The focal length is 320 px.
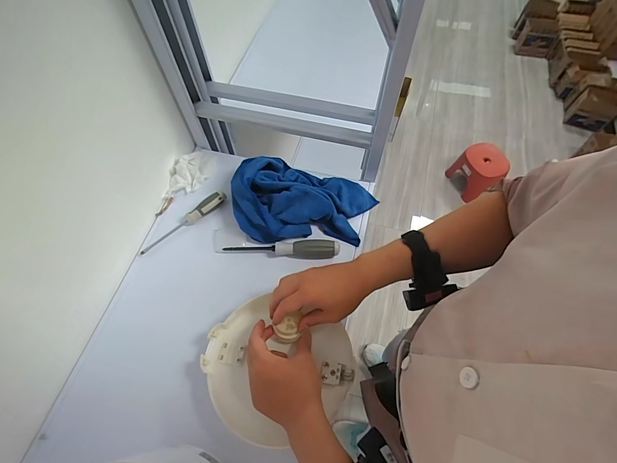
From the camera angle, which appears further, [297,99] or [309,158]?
[309,158]

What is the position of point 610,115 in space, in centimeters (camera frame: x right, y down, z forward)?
(183.9, -70.7, 196.7)

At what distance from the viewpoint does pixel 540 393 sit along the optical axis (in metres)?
0.19

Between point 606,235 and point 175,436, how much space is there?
0.54 meters

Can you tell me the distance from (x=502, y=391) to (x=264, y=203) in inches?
18.72

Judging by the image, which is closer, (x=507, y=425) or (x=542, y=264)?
(x=507, y=425)

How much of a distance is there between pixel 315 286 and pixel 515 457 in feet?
0.92

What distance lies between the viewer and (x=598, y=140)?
175.2 centimetres

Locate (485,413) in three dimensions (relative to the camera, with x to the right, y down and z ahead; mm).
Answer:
(124, 128, 228)

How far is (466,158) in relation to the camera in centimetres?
170.3

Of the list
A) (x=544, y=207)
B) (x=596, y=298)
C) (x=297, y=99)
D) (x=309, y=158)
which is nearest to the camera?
(x=596, y=298)

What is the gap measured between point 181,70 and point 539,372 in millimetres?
661

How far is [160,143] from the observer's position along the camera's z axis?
662mm

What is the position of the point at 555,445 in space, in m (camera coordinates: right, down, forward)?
(0.134, 0.116, 0.175)

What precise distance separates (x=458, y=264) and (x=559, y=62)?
2514 millimetres

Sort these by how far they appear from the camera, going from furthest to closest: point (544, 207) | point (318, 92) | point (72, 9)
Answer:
1. point (318, 92)
2. point (72, 9)
3. point (544, 207)

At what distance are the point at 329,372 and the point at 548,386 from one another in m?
0.32

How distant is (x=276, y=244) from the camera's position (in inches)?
23.38

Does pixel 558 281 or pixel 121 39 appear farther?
pixel 121 39

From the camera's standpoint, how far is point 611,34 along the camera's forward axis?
6.508 ft

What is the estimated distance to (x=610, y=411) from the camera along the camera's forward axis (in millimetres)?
159

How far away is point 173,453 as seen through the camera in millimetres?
407

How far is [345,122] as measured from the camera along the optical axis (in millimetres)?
635
